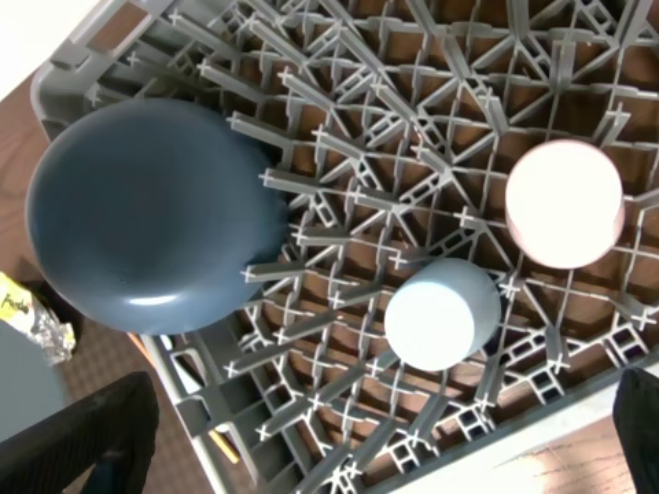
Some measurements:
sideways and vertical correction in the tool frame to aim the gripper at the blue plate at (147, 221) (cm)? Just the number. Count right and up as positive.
(-18.0, -5.0)
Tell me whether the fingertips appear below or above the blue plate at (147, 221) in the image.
below
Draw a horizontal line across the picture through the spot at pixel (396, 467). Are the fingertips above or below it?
above
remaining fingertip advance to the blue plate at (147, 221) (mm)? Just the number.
234
